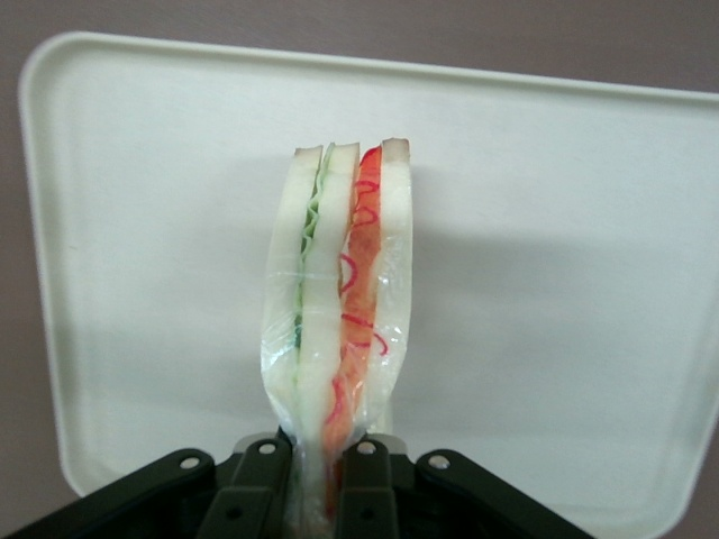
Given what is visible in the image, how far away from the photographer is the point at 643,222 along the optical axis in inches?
9.10

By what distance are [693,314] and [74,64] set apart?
0.350 meters

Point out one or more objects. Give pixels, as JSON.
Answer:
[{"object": "clear-wrapped sandwich", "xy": [338, 326]}]

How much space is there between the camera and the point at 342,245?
13.5 cm

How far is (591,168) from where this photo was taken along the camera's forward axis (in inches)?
8.80

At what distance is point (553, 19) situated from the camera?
0.676 feet

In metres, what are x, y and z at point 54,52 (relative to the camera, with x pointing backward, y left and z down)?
(-0.207, 0.147, -0.106)

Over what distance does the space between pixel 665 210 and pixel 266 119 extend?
213 mm

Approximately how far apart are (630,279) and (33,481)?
0.378 m

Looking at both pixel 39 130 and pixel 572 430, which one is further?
pixel 572 430

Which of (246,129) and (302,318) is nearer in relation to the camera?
(302,318)

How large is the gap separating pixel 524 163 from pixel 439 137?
46mm

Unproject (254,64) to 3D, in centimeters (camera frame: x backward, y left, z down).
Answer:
(-20.9, 5.2, -10.2)

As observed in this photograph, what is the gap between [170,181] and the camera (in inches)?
8.80

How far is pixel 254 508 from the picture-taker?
8.8 cm

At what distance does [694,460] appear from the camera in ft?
0.888

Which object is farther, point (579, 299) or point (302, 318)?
point (579, 299)

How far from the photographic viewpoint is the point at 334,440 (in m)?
0.115
